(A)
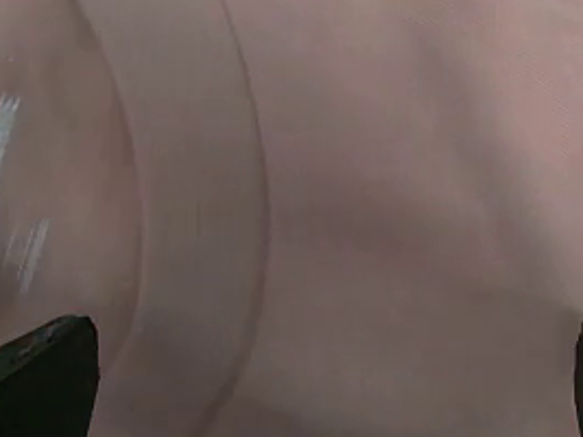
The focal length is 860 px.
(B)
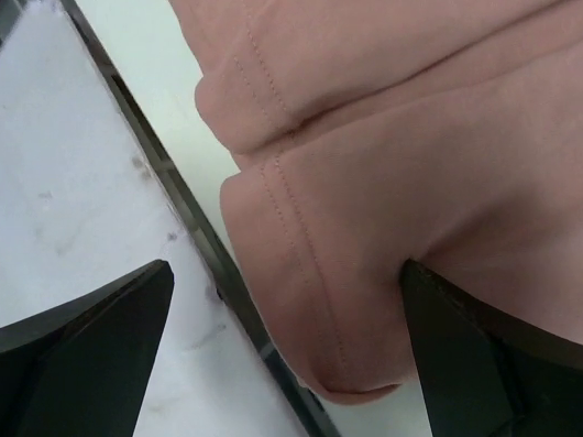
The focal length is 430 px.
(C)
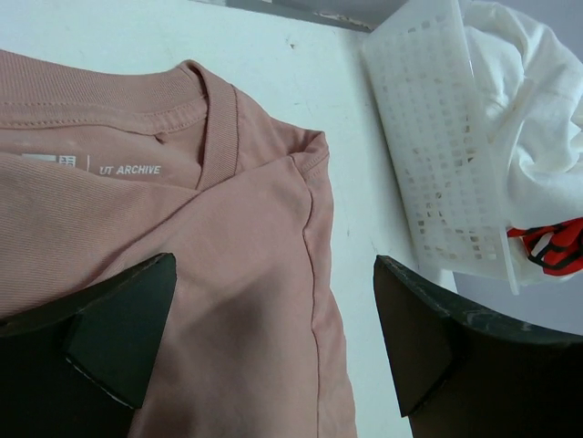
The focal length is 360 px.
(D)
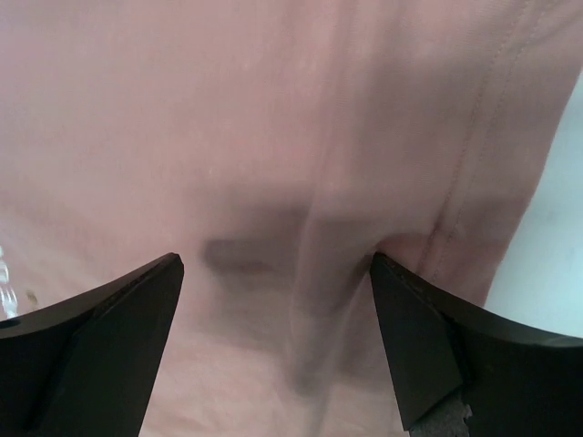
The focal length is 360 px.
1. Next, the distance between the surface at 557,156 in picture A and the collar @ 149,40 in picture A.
About 0.078 metres, straight-line.
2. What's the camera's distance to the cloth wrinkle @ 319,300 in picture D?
About 0.155 metres from the camera.
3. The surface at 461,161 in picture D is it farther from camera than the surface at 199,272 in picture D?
no
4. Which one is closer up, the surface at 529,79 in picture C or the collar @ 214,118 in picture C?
It's the collar @ 214,118 in picture C.
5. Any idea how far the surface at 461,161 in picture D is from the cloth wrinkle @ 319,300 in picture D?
It's about 0.079 metres.
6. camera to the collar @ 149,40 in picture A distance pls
I'd say 0.157 metres.
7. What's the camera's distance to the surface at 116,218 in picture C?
Somewhere near 0.131 metres.
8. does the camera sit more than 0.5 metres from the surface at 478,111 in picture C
no
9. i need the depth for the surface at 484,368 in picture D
0.065 metres.
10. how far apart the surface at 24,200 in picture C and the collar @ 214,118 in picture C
Estimated: 0.092 metres.
